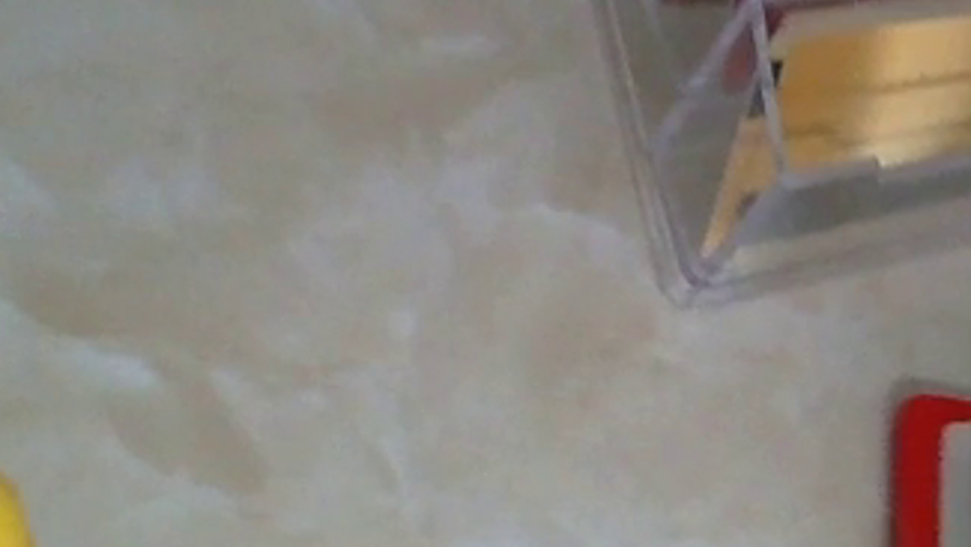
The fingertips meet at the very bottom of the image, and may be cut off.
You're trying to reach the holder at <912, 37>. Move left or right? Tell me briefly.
Right, I think.
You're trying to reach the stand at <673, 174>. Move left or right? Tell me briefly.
Right, I think.
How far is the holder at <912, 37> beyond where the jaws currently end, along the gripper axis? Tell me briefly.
0.140 metres along the approach axis.
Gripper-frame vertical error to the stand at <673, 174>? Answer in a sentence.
Move the gripper 0.044 metres down.
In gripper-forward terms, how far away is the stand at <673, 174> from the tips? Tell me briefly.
Still 0.140 metres.
